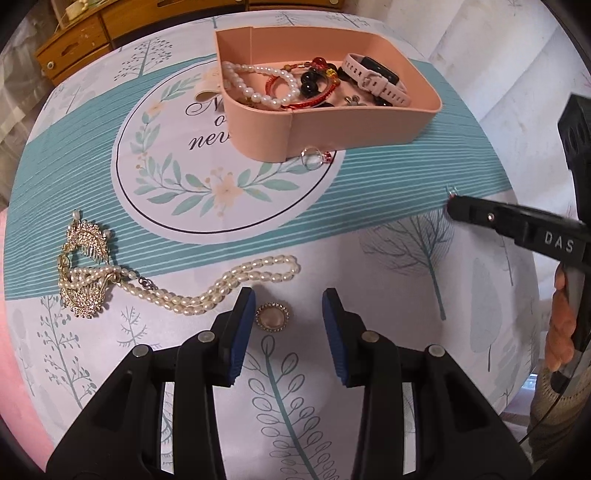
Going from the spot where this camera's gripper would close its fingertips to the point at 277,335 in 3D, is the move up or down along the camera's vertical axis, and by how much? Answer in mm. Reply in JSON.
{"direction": "down", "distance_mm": 26}

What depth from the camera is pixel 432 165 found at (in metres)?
0.171

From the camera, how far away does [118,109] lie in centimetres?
15.9

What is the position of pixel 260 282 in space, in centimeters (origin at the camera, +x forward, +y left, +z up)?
(13.1, 1.8, -3.0)

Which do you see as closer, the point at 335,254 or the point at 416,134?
the point at 335,254

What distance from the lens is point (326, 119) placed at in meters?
0.121

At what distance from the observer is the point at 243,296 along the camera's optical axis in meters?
0.111

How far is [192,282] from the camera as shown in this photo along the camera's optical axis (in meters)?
0.127

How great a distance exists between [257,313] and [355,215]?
0.292 ft

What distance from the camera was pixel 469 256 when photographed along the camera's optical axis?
0.151 metres

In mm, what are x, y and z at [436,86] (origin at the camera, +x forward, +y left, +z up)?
(217, -203, 202)

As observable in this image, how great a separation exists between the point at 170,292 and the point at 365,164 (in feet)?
0.536

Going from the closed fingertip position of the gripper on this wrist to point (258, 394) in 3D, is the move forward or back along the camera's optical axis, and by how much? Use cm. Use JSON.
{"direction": "back", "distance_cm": 1.8}

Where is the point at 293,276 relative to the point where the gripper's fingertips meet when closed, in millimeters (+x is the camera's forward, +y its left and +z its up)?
(4, -2, 8)

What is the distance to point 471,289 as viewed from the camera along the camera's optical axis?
5.65 inches

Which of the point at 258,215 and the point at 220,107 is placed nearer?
the point at 258,215

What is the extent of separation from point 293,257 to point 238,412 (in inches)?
4.29

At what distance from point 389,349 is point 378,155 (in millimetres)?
147

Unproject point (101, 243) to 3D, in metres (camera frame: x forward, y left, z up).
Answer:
(0.118, 0.133, -0.008)

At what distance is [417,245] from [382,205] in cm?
4.0

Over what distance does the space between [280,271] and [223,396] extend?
0.293 feet

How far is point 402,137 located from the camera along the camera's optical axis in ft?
0.529

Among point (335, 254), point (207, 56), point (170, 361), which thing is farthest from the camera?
point (207, 56)

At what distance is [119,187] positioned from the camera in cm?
13.8

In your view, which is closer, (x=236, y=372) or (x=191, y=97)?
(x=236, y=372)

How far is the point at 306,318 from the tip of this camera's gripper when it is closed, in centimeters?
2.0

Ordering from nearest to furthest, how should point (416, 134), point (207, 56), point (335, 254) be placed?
point (335, 254) < point (416, 134) < point (207, 56)
